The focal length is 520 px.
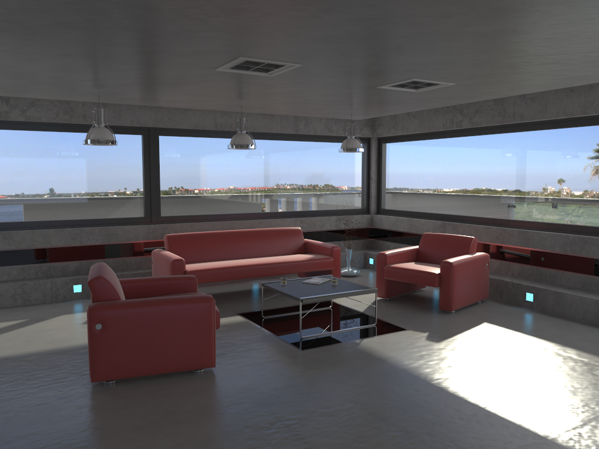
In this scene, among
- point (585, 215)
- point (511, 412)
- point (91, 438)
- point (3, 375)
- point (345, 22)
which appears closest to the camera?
point (345, 22)

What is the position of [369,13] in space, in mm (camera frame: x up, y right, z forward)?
(1210, 398, 2981)

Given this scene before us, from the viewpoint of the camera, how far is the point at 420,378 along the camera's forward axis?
443 cm

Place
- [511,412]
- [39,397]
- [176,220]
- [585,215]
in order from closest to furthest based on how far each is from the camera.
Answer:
[511,412] → [39,397] → [585,215] → [176,220]

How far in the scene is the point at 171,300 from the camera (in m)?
4.40

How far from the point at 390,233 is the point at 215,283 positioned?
11.2ft

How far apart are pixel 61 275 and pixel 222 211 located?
2.66 m

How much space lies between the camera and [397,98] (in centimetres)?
627

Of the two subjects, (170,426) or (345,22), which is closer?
(345,22)

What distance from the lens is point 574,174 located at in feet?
22.2

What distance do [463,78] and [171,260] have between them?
13.3 ft

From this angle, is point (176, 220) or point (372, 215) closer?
point (176, 220)

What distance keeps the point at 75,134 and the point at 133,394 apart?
15.6 feet

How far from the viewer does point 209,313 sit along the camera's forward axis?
14.7 ft

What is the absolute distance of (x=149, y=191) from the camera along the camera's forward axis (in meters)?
8.06

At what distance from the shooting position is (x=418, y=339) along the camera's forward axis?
548 centimetres

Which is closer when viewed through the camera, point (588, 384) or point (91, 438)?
point (91, 438)

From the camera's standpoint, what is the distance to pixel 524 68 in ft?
14.9

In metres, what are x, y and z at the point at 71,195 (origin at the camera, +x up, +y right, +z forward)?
(0.42, -3.31, 7.56)

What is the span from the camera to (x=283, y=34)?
11.3 feet

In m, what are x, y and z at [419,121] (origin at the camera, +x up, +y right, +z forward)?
(1.77, 2.05, 8.90)

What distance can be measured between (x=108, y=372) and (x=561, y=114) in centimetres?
607

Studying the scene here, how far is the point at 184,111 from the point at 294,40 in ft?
16.2
